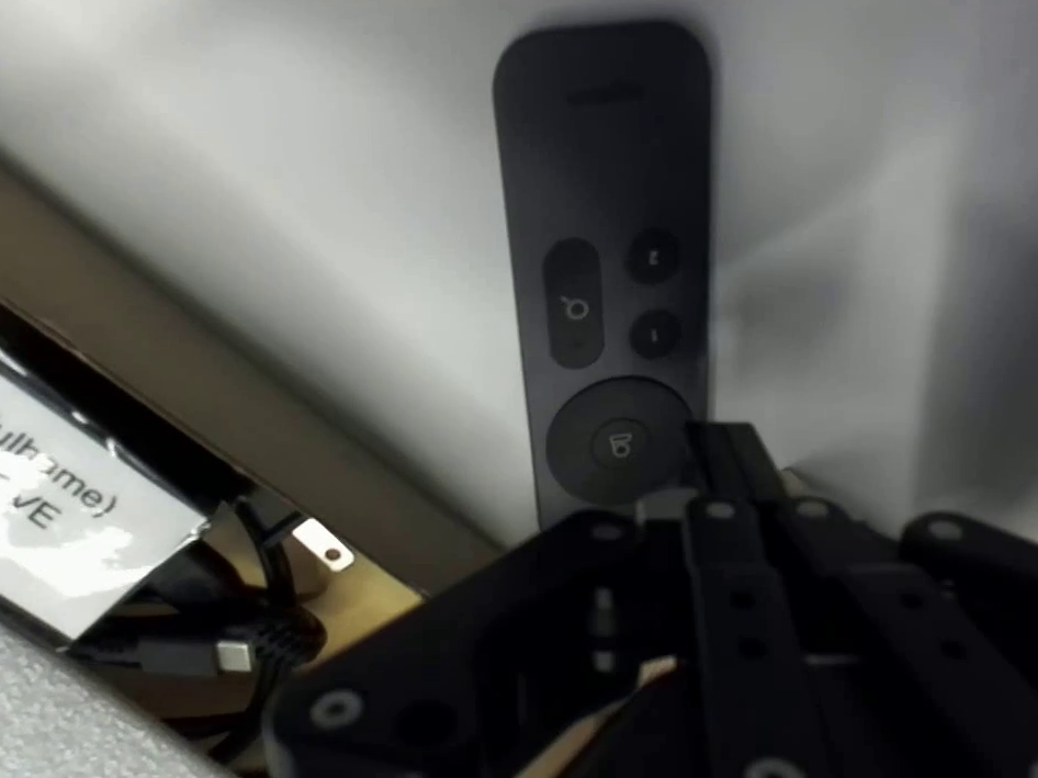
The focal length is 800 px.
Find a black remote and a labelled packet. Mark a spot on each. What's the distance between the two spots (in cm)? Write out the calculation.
Black remote: pixel (608, 176), depth ≈ 17.6 cm
Labelled packet: pixel (3, 461), depth ≈ 14.8 cm
Difference in the image plane ≈ 12.7 cm
Depth difference = 17.6 - 14.8 = 2.8 cm
Total distance = sqrt(difference in the image plane^2 + depth difference^2) = sqrt(12.7^2 + 2.8^2) = 13.0 cm
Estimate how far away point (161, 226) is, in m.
0.171
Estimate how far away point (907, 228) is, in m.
0.197
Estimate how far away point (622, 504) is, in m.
0.218
